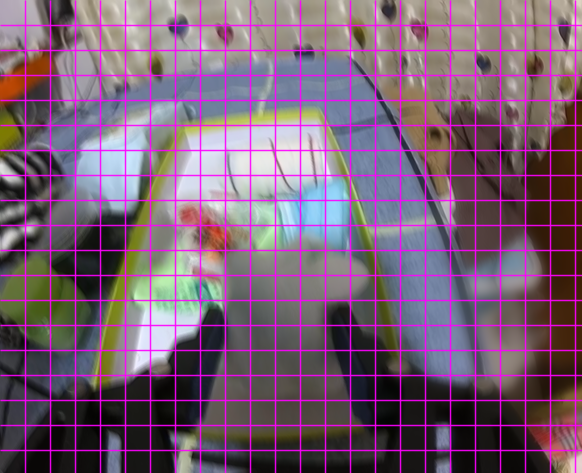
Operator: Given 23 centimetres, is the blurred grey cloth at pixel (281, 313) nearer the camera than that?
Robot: Yep.
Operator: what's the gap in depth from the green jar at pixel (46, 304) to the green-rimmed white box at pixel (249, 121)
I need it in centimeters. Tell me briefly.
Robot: By about 15.9 centimetres.
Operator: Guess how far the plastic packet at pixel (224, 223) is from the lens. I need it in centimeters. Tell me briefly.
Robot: 17.5 centimetres, roughly.
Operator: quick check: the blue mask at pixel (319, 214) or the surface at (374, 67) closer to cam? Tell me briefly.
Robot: The blue mask at pixel (319, 214) is in front.
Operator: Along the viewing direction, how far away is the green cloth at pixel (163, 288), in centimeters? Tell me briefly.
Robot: That's 17.6 centimetres.
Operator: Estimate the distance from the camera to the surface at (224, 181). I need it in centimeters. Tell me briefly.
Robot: 20.9 centimetres.
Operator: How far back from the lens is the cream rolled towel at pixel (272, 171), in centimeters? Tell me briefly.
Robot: The depth is 20.2 centimetres.
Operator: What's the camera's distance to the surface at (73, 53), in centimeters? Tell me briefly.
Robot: The depth is 54.7 centimetres.
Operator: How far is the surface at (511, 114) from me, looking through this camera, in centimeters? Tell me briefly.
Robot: About 58.2 centimetres from the camera.
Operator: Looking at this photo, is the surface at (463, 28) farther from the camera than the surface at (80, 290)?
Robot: Yep.
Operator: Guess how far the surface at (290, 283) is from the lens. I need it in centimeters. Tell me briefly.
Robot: Close to 12.2 centimetres.
